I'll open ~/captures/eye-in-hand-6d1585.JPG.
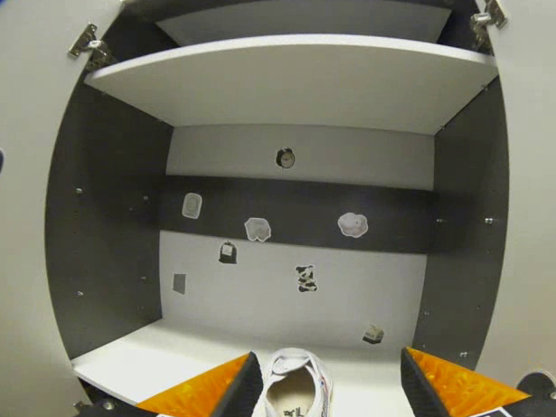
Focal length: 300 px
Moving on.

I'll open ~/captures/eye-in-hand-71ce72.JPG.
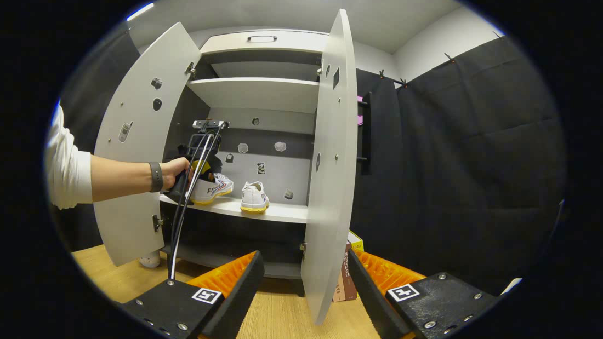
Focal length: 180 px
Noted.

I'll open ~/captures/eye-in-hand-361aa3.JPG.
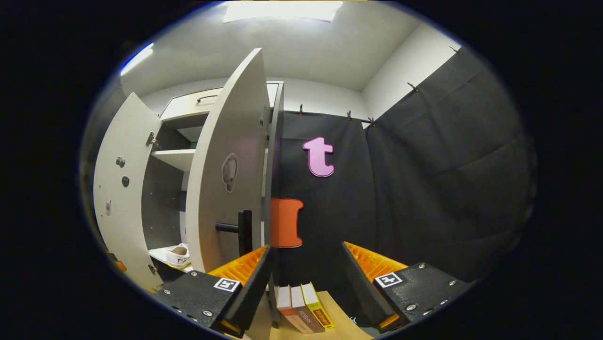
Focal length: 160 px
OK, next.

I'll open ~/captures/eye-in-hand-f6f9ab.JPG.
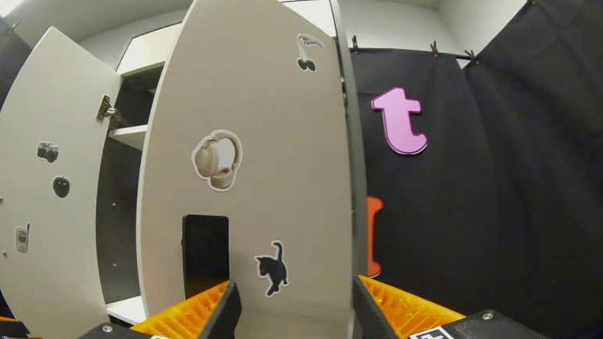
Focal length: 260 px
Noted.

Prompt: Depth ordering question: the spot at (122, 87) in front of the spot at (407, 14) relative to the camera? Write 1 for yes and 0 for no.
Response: 1

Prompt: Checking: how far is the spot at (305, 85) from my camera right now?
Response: Looks like 29.7 cm.

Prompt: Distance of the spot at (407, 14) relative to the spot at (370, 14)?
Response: About 34.0 cm.

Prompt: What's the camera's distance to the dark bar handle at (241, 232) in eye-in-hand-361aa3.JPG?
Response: It's roughly 11.2 cm from the lens.

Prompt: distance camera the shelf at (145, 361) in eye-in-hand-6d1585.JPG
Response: It's about 36.2 cm away.

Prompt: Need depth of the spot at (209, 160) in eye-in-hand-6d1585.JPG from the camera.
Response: Depth: 52.7 cm.

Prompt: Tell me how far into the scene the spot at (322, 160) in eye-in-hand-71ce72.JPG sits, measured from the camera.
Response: 32.7 cm.

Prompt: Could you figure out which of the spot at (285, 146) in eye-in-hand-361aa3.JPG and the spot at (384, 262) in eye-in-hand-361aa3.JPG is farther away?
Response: The spot at (285, 146) in eye-in-hand-361aa3.JPG is further.

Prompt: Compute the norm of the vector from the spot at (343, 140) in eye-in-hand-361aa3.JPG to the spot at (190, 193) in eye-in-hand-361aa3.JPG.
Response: Approximately 97.2 cm.

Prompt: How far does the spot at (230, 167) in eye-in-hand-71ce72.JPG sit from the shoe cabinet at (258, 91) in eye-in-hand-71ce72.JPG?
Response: Roughly 38.2 cm.

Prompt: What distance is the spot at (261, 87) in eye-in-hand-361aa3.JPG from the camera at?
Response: Roughly 25.9 cm from the viewpoint.

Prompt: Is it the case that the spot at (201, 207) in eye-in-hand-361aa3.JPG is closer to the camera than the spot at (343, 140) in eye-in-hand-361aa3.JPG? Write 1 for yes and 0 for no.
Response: 1

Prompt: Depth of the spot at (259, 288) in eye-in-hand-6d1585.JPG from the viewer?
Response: I'd estimate 50.3 cm.

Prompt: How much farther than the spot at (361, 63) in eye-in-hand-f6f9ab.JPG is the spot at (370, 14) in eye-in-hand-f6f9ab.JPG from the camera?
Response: 66.2 cm behind.

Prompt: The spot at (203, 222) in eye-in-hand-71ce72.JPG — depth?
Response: Around 63.4 cm.

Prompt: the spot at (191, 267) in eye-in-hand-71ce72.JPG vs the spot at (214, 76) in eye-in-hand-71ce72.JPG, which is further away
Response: The spot at (214, 76) in eye-in-hand-71ce72.JPG is deeper.

